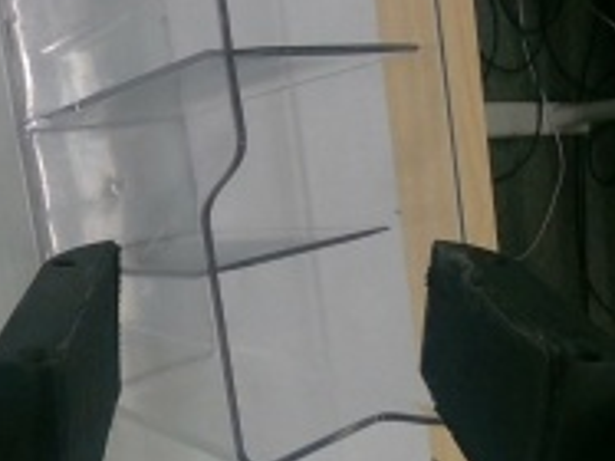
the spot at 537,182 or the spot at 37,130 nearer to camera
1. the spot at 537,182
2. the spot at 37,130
2

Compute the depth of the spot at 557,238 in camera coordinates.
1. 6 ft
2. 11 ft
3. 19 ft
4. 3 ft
1

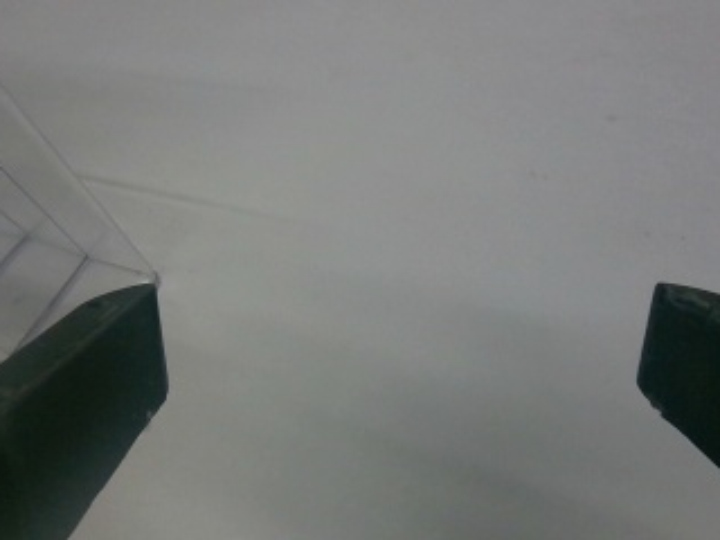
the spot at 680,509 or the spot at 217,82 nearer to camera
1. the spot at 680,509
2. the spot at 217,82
1

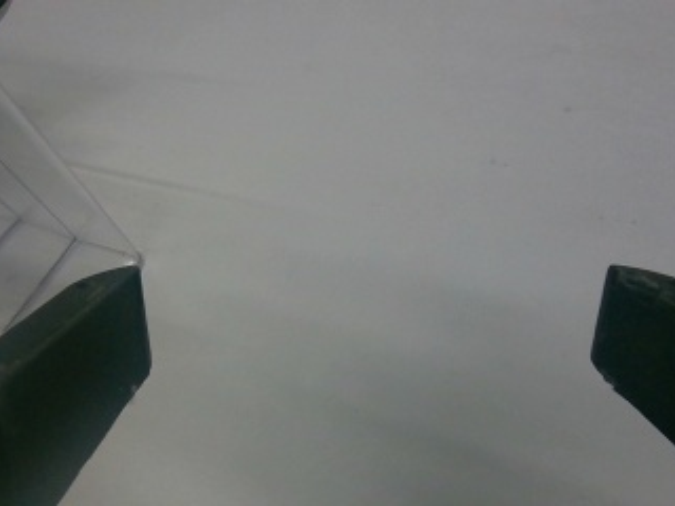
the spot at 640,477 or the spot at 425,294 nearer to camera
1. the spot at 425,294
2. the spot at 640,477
2

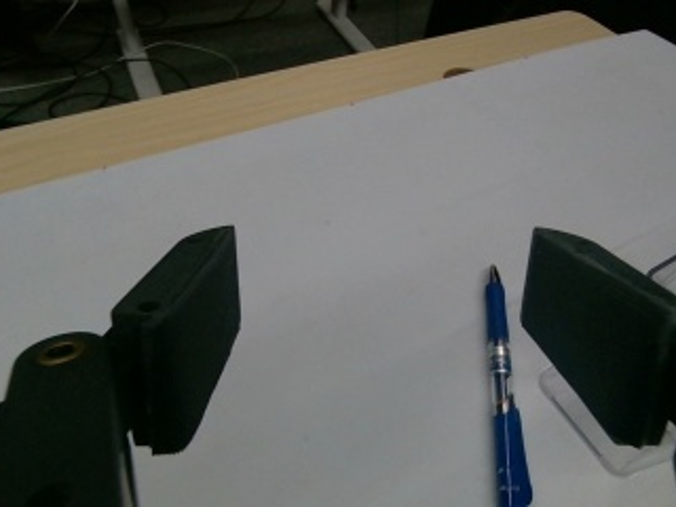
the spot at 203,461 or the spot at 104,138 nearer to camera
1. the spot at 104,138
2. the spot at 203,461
2

